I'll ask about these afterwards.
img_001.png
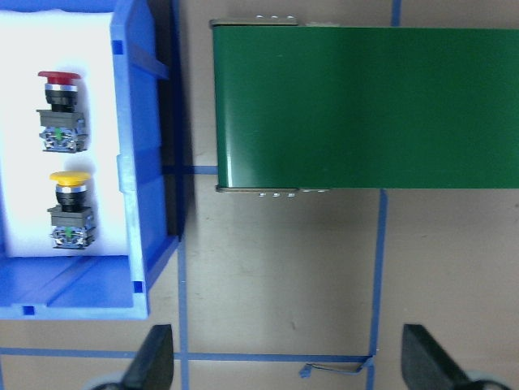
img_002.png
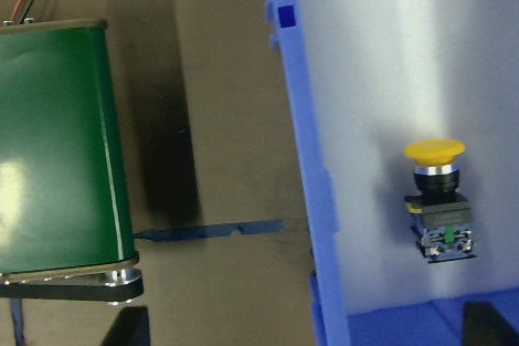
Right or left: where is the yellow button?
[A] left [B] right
B
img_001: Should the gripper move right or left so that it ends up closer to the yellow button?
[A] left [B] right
A
